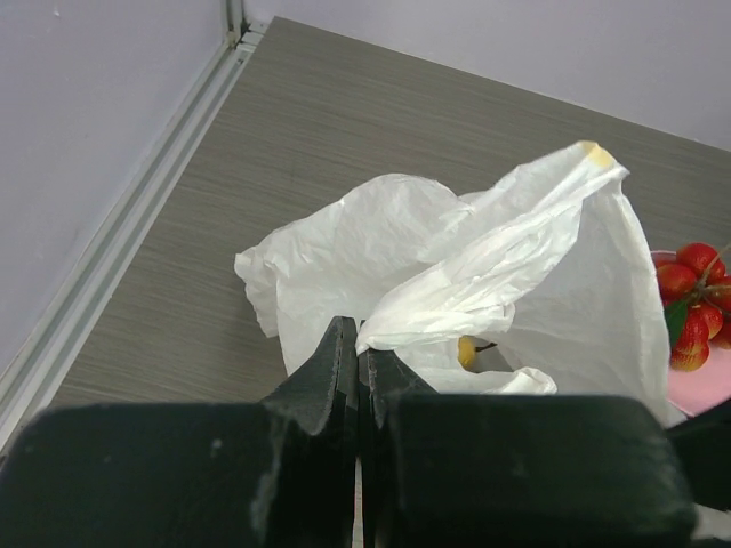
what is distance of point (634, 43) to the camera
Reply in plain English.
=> I'd say 0.577 meters.
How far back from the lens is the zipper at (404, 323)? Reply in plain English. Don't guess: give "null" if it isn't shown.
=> null
